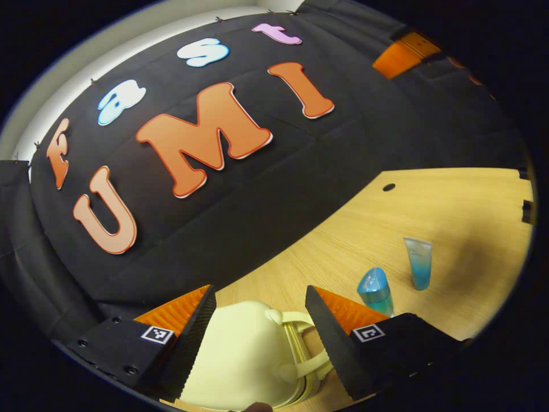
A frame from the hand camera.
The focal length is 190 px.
In this image, is the surface at (386, 210) over 1200 mm away from the camera? Answer yes or no. Answer: No.
Depth estimate for the surface at (163, 170), please. Answer in a sentence. Answer: In camera coordinates, the surface at (163, 170) has a depth of 513 mm.
Any idea how far the surface at (201, 167) is from the surface at (327, 241)? Answer in a sentence. Answer: The Euclidean distance from the surface at (201, 167) to the surface at (327, 241) measures 506 mm.
